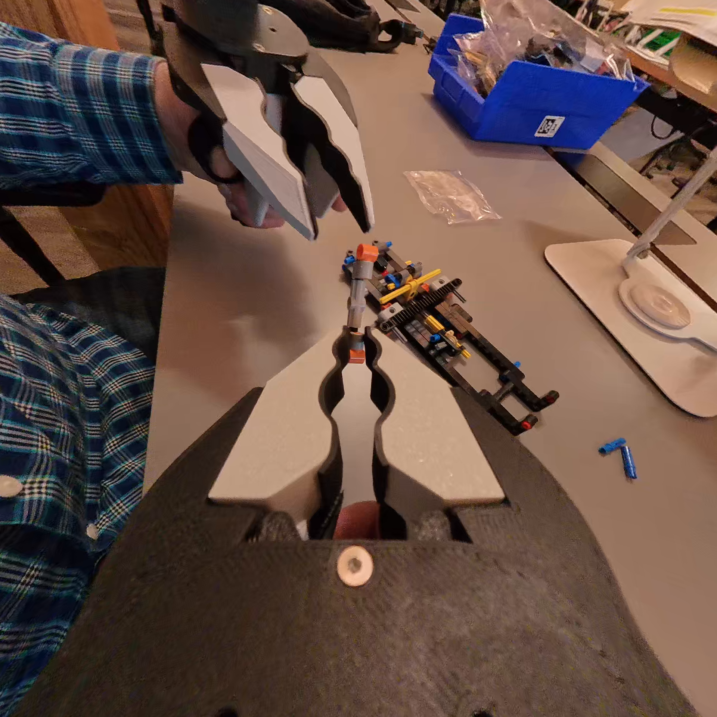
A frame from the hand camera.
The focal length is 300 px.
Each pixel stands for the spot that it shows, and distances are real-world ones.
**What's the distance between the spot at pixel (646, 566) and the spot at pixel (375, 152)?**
19.7 inches.

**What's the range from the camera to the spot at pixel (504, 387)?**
9.2 inches.

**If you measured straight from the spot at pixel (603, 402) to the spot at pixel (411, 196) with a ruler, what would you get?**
11.9 inches.

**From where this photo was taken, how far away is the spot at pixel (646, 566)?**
7.4 inches.

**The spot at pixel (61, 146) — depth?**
8.6 inches.

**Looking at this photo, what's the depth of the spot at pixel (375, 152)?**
16.5 inches.

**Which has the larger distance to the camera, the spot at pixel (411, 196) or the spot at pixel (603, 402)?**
The spot at pixel (411, 196).

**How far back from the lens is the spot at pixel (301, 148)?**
7.5 inches.

